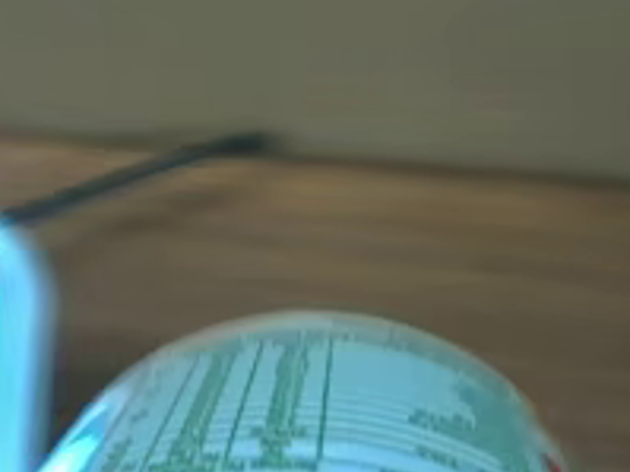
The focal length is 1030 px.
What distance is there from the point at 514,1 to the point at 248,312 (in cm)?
12.7

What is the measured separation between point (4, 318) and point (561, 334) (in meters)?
0.196

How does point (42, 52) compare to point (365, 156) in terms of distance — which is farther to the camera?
point (365, 156)

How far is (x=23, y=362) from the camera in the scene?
22.5 centimetres

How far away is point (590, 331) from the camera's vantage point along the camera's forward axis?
35.2 centimetres

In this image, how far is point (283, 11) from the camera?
0.304m

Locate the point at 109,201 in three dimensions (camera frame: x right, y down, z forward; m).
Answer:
(-0.069, -0.012, 0.344)

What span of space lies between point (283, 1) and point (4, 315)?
12.8cm

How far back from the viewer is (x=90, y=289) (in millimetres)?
325

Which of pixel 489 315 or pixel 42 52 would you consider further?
pixel 489 315

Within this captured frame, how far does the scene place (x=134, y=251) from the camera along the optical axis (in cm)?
33.5

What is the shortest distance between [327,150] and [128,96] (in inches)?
2.90

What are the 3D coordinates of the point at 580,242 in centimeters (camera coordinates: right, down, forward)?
(9.5, 0.2, 37.1)

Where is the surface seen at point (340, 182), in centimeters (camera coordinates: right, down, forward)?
(0.9, -1.9, 36.5)

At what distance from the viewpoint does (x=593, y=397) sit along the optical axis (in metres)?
0.339

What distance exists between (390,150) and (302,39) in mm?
67

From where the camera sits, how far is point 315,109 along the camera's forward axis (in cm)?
34.6

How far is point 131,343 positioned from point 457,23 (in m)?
0.140

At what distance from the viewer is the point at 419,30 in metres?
0.311

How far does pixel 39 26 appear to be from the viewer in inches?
12.12
